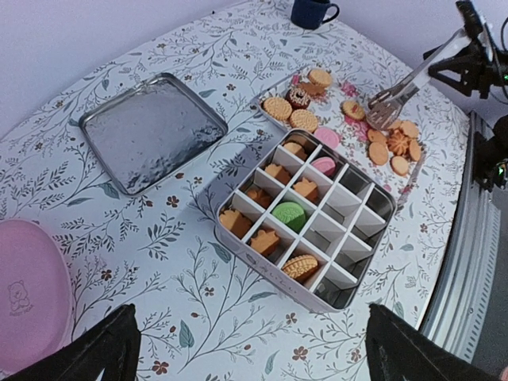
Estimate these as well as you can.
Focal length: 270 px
If the wrist rolled 180 degrees so the camera is upside down, would the green cookie show up to the left or right of the lid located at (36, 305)?
a) right
b) left
Answer: b
After swapping the green cookie with the lid, is the lid on the right or left side of the green cookie, as seen by the camera?
a) left
b) right
Answer: b
Discarding the one that sits lower in the picture, which of the lid or the green cookie is kept?
a) the green cookie
b) the lid
Answer: a
If a gradient fades the image to black at its top edge, which of the lid or the green cookie would be dimmed more?
a) the lid
b) the green cookie
Answer: b
